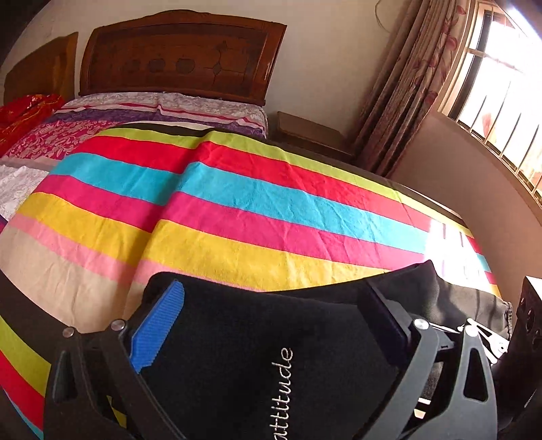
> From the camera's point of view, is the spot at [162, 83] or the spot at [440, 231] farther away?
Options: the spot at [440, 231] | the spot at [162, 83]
the spot at [162, 83]
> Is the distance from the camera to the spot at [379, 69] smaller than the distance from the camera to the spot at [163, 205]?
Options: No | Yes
No
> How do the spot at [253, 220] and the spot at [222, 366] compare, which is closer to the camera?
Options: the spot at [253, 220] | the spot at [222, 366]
the spot at [222, 366]
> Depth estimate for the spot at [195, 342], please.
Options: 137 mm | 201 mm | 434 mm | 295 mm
137 mm
